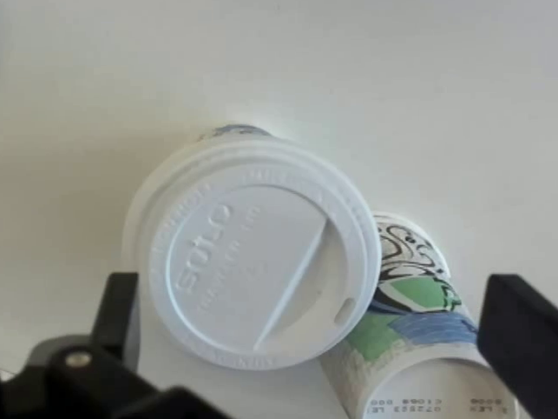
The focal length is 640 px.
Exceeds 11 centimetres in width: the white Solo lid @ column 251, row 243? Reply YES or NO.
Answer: NO.
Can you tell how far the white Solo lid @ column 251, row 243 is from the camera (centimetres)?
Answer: Roughly 21.8 centimetres from the viewpoint.
